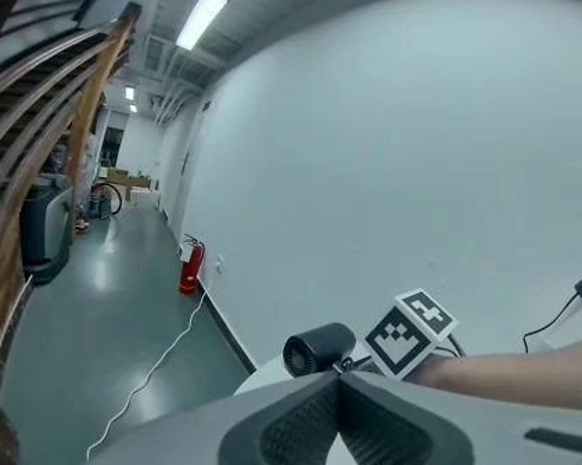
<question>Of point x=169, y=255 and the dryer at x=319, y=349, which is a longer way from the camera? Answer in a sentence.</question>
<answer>Point x=169, y=255 is the farther one.</answer>
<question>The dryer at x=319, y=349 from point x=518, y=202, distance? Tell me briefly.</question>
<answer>0.56 meters or so.</answer>
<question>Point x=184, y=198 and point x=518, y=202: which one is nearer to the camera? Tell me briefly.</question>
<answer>Point x=518, y=202, it seems.</answer>
